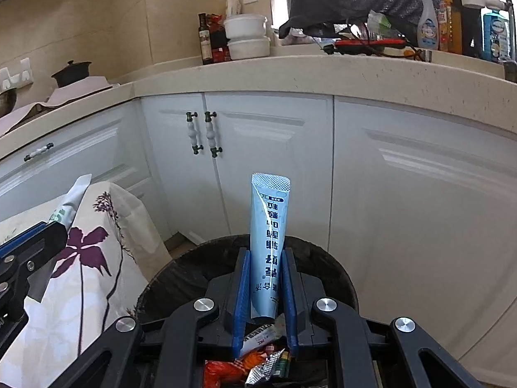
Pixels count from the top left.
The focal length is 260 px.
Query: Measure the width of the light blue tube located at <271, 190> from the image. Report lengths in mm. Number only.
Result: 16
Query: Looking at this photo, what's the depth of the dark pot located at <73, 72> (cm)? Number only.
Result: 75
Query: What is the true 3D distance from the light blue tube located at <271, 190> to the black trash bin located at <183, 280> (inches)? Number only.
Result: 11
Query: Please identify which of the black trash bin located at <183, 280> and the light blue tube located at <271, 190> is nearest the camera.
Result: light blue tube
